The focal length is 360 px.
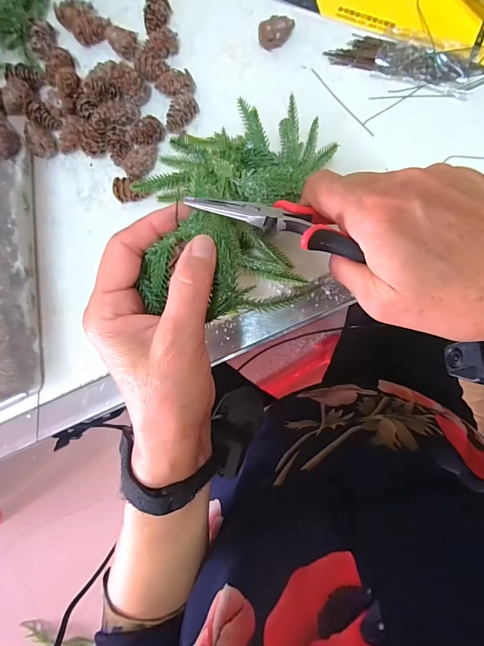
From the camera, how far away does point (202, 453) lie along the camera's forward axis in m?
0.226

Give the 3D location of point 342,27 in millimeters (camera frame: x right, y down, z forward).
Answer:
(95, -279, 326)

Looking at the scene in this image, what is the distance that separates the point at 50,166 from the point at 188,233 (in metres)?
0.241

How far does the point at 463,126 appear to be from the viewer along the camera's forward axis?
0.312 metres

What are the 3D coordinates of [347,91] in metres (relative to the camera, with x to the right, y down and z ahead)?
(0.099, -0.217, 0.326)

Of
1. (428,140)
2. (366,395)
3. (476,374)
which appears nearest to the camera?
(476,374)

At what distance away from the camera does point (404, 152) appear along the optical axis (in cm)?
31.9

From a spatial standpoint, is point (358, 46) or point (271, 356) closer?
point (358, 46)

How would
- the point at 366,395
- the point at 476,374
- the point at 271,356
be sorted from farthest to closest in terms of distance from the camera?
the point at 271,356, the point at 366,395, the point at 476,374

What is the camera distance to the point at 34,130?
0.331m

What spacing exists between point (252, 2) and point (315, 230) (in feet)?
1.021

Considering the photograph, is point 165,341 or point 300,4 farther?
point 300,4

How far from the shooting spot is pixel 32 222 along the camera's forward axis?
338mm

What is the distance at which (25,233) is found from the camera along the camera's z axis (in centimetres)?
32.7

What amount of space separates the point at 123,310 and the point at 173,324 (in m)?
0.031

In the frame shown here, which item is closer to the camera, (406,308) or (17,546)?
(406,308)

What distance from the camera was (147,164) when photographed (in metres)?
0.325

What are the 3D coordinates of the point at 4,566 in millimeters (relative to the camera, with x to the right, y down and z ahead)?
(-748, 766, 1168)

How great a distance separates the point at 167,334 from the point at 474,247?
5.65 inches

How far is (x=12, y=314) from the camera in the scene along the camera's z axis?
30.7cm

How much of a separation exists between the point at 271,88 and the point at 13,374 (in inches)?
13.47

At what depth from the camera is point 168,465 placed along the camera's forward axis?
0.665ft

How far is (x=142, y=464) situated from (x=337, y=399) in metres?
0.230
